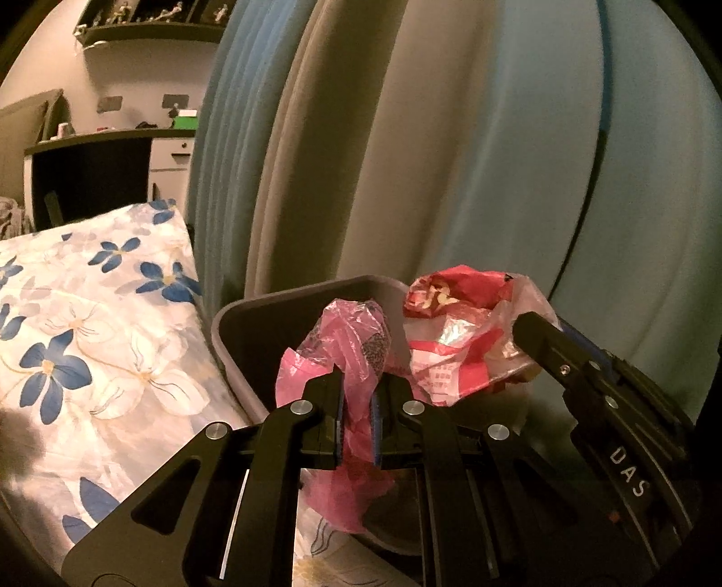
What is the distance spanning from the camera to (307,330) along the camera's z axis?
0.282m

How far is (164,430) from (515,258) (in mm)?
330

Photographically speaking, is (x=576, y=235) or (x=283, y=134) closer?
(x=576, y=235)

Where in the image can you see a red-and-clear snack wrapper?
(456, 334)

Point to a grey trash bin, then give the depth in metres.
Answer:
(235,316), 0.205 metres

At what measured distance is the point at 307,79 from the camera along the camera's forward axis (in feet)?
0.858

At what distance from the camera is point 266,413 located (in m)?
0.133

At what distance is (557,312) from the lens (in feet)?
0.714

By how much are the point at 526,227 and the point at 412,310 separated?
171 mm

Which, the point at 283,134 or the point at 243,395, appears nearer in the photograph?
the point at 243,395

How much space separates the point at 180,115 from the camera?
1.043 metres

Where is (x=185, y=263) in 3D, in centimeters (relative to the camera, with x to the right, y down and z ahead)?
(-23.0, -3.4, 31.6)

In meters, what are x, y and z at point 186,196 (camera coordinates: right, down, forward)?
(-0.775, -0.417, 1.025)

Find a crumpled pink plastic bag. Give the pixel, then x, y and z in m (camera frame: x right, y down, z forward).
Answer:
(336, 357), at (-0.007, 0.024, 0.093)

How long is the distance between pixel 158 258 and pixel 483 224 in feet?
1.334

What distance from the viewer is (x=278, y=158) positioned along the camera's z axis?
12.48 inches

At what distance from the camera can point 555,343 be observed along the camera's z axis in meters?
0.093

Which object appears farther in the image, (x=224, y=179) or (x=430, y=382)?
(x=224, y=179)

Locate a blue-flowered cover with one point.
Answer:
[90, 325]

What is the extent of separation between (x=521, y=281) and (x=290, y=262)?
323 millimetres

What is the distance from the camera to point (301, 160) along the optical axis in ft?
1.032
